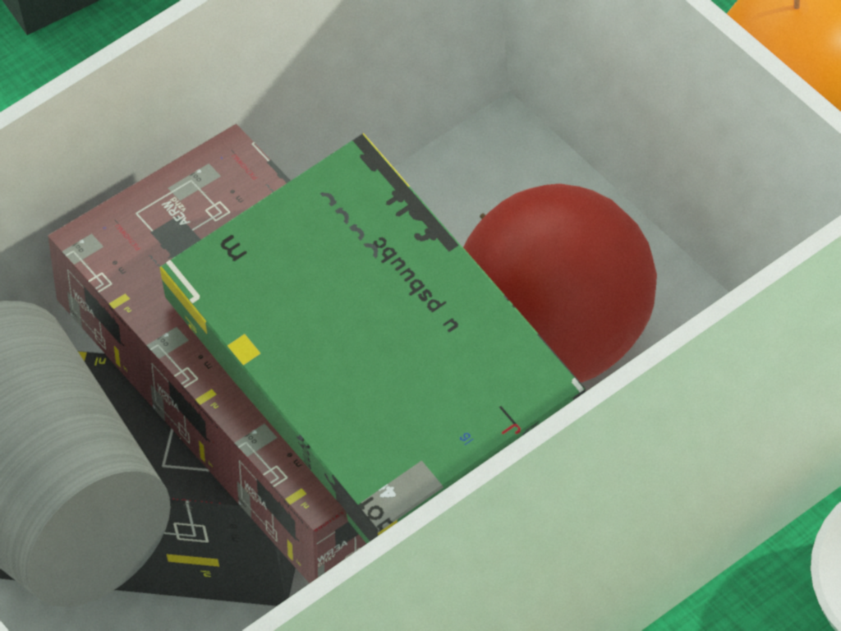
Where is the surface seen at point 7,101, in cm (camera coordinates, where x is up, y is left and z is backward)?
(9.7, 18.7, -160.9)

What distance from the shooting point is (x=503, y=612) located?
133.0 cm

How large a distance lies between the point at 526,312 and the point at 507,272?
0.018 meters

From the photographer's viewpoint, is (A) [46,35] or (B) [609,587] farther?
(A) [46,35]

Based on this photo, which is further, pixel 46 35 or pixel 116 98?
pixel 46 35

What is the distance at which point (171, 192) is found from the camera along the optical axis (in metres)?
1.410

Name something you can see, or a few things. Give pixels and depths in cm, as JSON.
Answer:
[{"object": "box", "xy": [367, 336], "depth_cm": 133.6}]

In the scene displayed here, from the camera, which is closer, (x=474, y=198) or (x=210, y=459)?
(x=210, y=459)

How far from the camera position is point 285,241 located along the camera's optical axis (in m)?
1.355

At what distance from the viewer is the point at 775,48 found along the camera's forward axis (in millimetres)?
1512

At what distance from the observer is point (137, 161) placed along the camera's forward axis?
1444 millimetres

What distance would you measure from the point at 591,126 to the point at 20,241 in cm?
26.2

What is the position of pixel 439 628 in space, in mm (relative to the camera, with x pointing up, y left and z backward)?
(-115, -7, -1305)

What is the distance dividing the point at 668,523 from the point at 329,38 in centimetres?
25.9

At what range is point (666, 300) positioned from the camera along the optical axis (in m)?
1.508

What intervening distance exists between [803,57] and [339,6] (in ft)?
0.664

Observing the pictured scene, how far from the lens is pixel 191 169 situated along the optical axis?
1.417 m

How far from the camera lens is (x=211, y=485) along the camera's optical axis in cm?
138.2
